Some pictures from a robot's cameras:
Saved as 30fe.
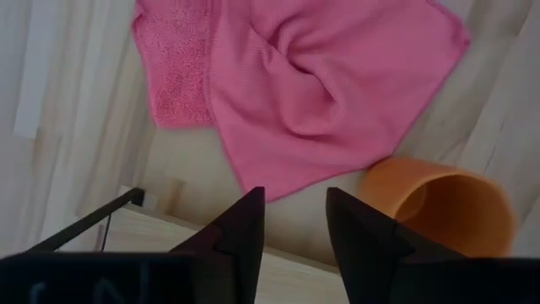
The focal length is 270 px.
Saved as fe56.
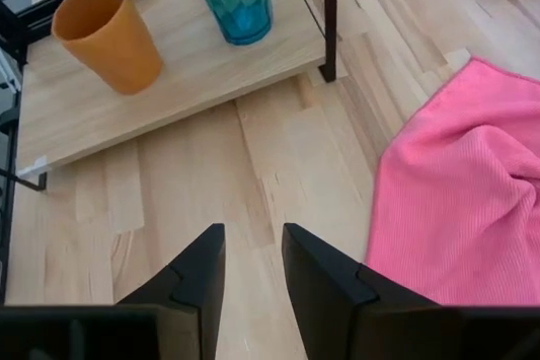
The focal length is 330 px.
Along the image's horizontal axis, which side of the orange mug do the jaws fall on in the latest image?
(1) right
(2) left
1
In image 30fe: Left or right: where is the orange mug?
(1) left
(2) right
2
